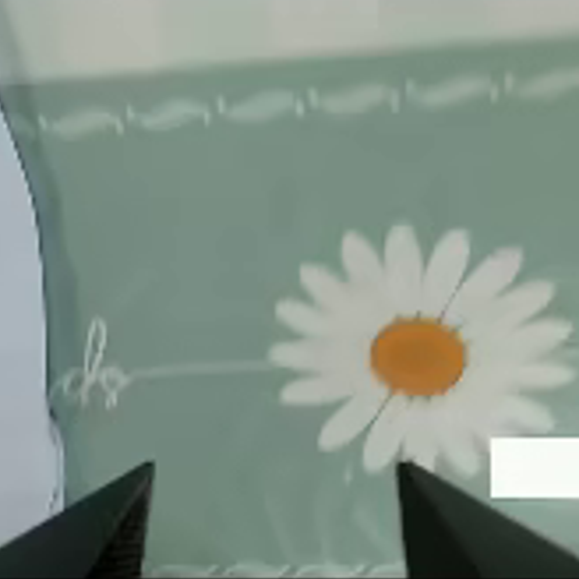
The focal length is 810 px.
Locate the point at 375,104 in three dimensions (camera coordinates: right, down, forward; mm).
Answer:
(34, -72, 319)

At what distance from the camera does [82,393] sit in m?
0.375

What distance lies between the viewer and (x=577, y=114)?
0.313m

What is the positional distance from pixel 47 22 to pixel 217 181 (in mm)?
91

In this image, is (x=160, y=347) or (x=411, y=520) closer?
(x=411, y=520)

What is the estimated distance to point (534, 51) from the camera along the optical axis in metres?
0.308

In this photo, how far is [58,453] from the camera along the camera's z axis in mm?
390

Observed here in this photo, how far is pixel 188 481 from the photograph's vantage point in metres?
0.387

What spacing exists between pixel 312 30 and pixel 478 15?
6.2 cm

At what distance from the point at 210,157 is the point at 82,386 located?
0.125 metres

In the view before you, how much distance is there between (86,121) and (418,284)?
15.2cm

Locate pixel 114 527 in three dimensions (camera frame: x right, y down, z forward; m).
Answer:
(-0.034, 0.047, 0.155)

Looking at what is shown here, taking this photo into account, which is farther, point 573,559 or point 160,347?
point 160,347

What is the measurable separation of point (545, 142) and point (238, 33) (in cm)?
12.6

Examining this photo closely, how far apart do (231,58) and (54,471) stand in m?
0.216

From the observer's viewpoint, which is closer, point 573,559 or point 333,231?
point 573,559

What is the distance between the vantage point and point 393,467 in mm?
369

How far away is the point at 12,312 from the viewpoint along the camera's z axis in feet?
1.197

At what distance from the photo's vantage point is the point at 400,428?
1.186 feet

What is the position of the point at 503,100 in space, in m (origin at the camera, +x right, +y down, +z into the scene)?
(0.081, -0.072, 0.314)

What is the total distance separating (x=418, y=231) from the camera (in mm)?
332
